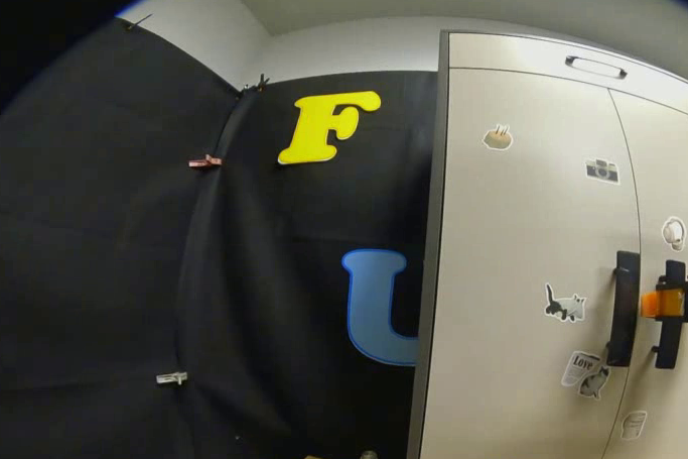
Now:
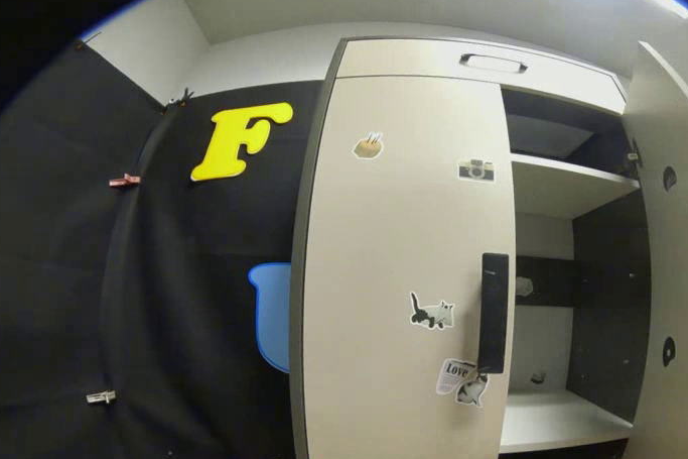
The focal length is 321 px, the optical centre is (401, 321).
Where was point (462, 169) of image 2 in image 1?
[589, 168]
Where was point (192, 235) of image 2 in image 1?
[281, 219]
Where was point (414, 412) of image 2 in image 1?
[537, 403]
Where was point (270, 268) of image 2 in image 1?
[367, 254]
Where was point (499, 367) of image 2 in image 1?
[625, 361]
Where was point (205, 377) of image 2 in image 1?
[288, 362]
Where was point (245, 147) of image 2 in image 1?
[334, 133]
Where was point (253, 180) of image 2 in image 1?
[344, 165]
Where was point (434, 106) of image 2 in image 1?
[554, 103]
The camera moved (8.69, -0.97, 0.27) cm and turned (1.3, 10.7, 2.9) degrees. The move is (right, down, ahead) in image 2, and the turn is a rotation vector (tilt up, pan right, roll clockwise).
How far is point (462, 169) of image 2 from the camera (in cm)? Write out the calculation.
In image 1: (589, 168)
Lens distortion: too large to triangulate
Depth by eye: about 35.7 cm
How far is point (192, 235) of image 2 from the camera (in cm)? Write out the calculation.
In image 1: (281, 219)
Lens distortion: too large to triangulate
Depth by eye: about 70.2 cm
